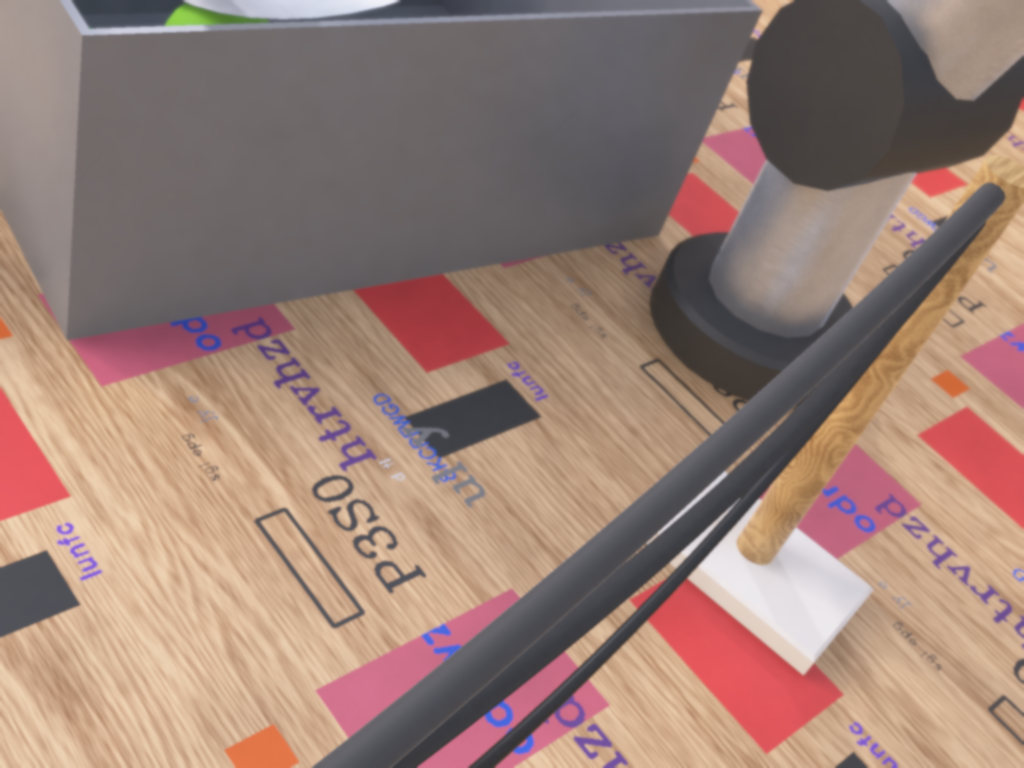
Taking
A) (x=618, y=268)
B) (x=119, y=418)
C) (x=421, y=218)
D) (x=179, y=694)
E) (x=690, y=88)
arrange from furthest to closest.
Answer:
(x=618, y=268)
(x=690, y=88)
(x=421, y=218)
(x=119, y=418)
(x=179, y=694)

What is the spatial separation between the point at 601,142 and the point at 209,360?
0.266 m

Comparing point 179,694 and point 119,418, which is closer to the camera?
point 179,694

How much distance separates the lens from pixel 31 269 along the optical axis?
2.037 feet

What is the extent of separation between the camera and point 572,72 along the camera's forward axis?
65.5 cm

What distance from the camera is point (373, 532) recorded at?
0.563m

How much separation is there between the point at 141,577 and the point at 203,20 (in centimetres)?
31.1

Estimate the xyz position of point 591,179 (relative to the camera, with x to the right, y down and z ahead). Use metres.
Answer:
(0.049, -0.125, 0.732)

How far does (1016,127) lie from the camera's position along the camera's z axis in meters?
1.130

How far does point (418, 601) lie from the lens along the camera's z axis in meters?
0.542

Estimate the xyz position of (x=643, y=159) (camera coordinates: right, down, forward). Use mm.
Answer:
(82, -140, 746)

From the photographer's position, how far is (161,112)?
0.529 metres

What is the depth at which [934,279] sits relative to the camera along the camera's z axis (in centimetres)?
45.8

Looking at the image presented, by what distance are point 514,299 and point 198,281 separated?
0.638 ft

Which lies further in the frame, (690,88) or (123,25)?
(123,25)

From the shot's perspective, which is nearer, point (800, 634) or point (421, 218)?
point (800, 634)

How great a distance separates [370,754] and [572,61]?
18.81 inches

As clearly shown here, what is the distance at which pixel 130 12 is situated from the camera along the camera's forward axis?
2.690ft

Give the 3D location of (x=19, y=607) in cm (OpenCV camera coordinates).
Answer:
(-19.9, 9.0, 48.3)

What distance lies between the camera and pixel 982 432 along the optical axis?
2.497 feet

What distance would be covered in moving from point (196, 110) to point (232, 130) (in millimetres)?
23

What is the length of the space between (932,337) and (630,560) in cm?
52.8

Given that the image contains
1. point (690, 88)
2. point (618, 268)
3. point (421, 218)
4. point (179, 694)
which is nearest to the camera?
point (179, 694)
